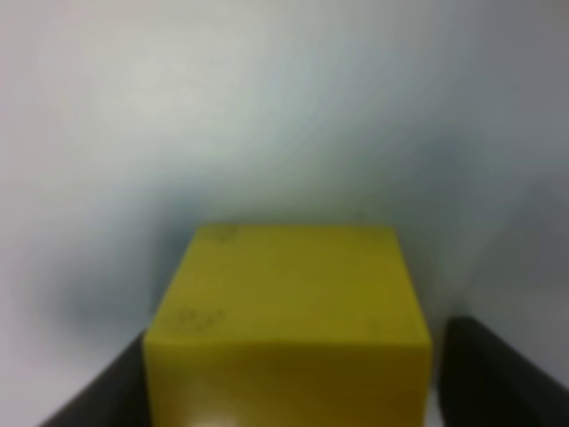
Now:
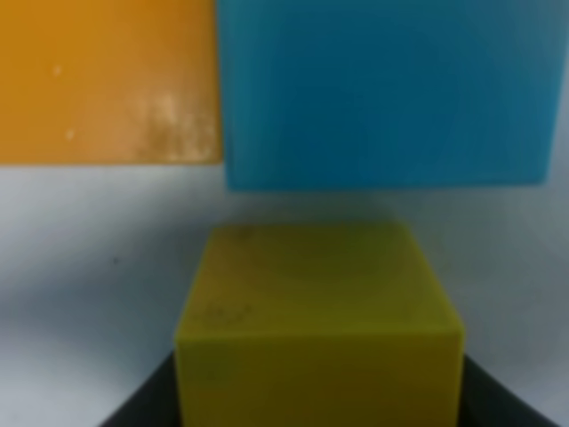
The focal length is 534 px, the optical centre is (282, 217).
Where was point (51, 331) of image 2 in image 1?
out of view
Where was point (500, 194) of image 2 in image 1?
out of view
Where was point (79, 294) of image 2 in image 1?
out of view
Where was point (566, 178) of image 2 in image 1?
out of view
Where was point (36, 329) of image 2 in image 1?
out of view
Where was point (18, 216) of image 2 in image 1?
out of view
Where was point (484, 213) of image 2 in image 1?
out of view
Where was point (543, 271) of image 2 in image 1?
out of view
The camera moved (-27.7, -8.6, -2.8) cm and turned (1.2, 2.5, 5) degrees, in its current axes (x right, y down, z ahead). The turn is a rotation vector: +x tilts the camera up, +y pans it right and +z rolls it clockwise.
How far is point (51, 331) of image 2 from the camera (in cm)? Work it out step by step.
Match in image 1: out of view, so can't triangulate
Estimated depth ~ 11.7 cm
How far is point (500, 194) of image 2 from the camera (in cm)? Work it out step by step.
Match in image 1: out of view, so can't triangulate
Estimated depth ~ 10.6 cm
